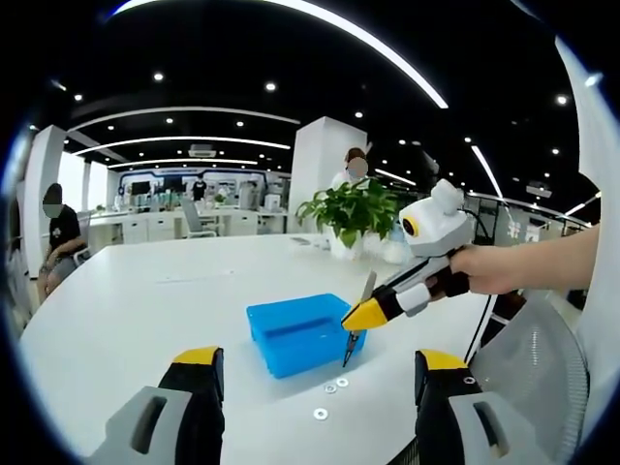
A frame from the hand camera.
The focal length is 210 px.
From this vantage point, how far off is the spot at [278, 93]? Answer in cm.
238.0 cm.
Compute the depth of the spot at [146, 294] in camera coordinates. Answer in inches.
13.9 in.
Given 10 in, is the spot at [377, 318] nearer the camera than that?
Yes.
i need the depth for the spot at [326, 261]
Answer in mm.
795 mm.
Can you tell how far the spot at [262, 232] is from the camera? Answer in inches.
147.9 in.
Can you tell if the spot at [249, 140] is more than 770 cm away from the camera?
No.
